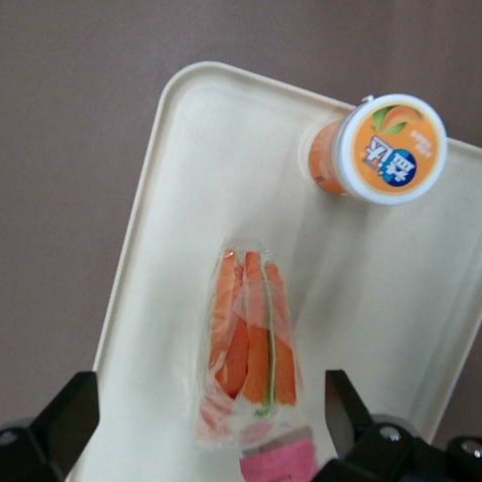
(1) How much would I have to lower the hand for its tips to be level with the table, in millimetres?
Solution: 130
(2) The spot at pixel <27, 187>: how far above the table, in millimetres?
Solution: 0
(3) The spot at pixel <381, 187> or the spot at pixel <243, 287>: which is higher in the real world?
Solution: spot at pixel <381, 187>
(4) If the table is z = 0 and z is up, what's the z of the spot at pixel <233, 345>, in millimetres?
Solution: 92
